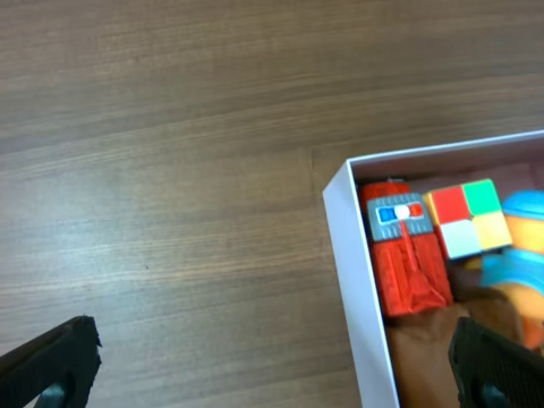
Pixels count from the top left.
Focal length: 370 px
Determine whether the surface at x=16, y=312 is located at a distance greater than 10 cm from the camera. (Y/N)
Y
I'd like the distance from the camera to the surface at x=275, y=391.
28.2 cm
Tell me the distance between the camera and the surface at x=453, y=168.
28.9 cm
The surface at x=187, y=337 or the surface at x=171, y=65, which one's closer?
the surface at x=187, y=337
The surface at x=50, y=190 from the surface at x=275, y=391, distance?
24.7 cm
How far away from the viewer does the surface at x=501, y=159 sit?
28.4 cm
